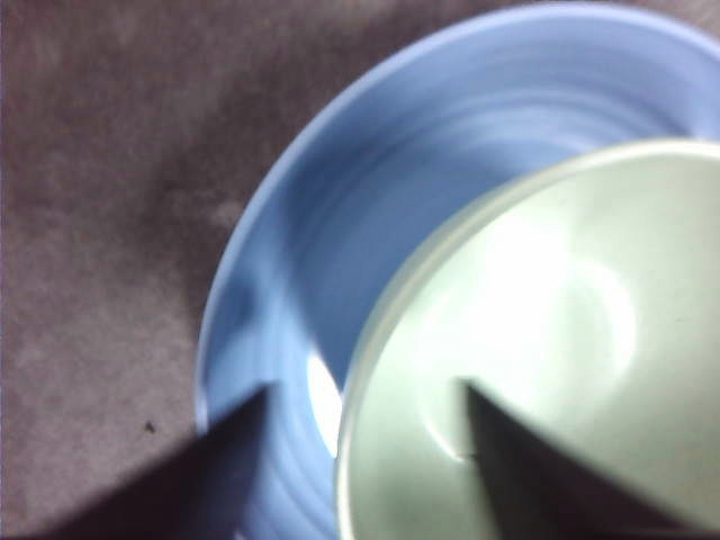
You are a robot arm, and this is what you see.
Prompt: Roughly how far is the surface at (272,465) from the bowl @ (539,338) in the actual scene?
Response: 9.1 centimetres

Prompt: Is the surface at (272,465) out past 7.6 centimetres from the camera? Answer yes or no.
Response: Yes

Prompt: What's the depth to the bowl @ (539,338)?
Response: 16.3 centimetres

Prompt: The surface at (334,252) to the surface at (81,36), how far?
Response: 8.5 centimetres

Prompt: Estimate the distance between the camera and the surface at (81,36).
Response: 13.1 centimetres

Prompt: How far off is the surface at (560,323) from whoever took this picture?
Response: 16.2 centimetres

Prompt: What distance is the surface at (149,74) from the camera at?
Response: 13.6 centimetres

